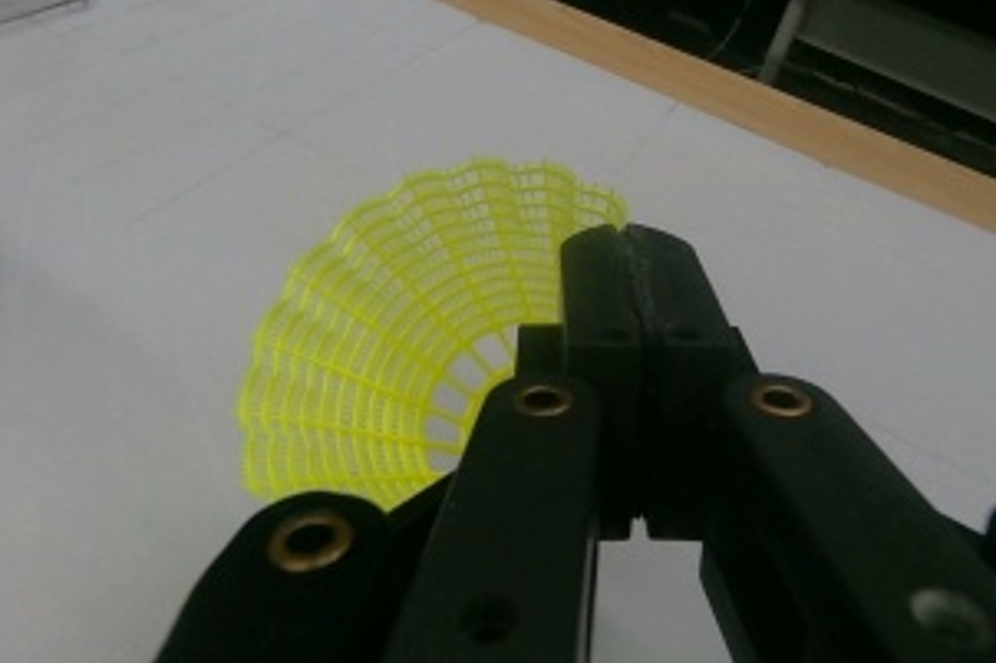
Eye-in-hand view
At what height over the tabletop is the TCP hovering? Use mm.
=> About 96 millimeters
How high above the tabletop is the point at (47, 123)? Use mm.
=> About 0 millimeters
